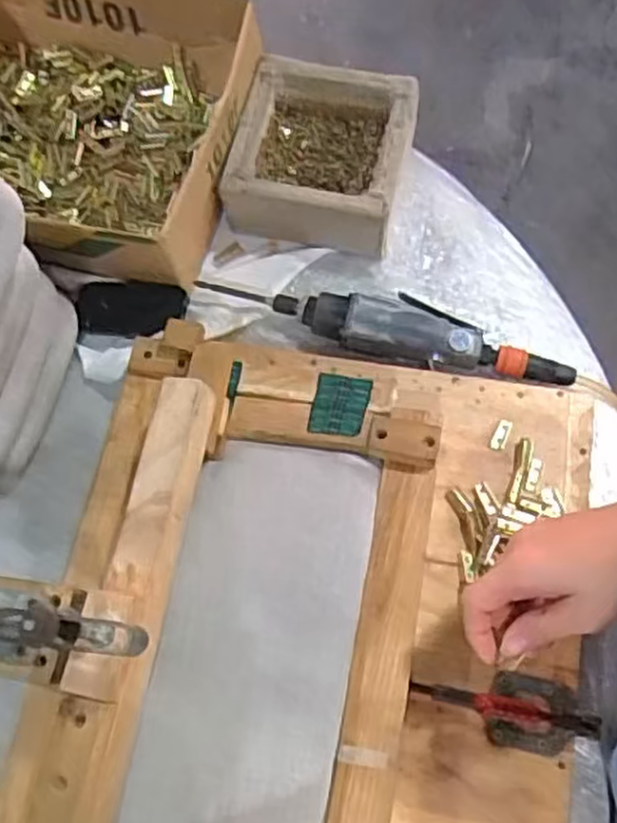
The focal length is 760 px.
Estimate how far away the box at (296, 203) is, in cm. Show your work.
Edges: (334, 66), (300, 245)
Real size: about 18.5 cm
Size in pixels = sqrt((334 - 300)^2 + (245 - 66)^2) = 182 px
Depth = focal length * real size / size in pixels = 760 * 18.5 / 182 = 77.3 cm
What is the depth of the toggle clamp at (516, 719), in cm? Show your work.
Edges: (408, 686), (600, 729)
Real size: about 14.9 cm
Size in pixels = sqrt((600 - 408)^2 + (729 - 686)^2) = 197 px
Depth = focal length * real size / size in pixels = 760 * 14.9 / 197 = 57.5 cm
